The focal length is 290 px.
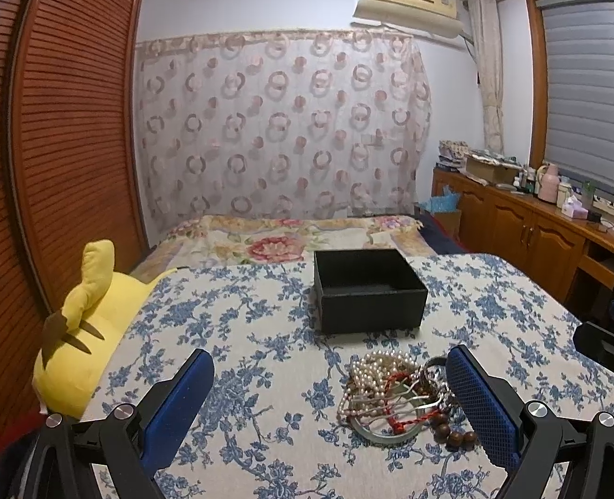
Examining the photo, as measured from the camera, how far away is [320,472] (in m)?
0.175

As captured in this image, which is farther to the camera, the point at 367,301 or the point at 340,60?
the point at 340,60

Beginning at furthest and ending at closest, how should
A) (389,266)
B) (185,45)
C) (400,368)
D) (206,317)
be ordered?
(185,45)
(389,266)
(206,317)
(400,368)

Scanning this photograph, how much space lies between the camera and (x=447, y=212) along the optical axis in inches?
73.76

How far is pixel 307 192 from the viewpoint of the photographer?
2.243 meters

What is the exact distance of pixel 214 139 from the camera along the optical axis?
6.548 ft

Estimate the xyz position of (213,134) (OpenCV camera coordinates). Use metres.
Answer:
(-0.718, -0.873, 1.978)

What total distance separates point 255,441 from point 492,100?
2.505 metres

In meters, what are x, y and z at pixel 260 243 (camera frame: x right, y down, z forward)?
(-0.216, -0.027, 1.341)

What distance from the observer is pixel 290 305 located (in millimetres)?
397

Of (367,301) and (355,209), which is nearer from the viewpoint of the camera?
(367,301)

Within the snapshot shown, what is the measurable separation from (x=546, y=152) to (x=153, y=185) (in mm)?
2992

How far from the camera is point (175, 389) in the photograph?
0.256 ft

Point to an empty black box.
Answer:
(368, 289)

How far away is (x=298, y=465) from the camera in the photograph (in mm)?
182

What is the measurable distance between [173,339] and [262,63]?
83.69 inches

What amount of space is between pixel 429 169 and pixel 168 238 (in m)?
2.101

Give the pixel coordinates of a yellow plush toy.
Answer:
(82, 338)

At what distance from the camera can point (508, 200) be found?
1413mm

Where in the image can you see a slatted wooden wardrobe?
(50, 137)
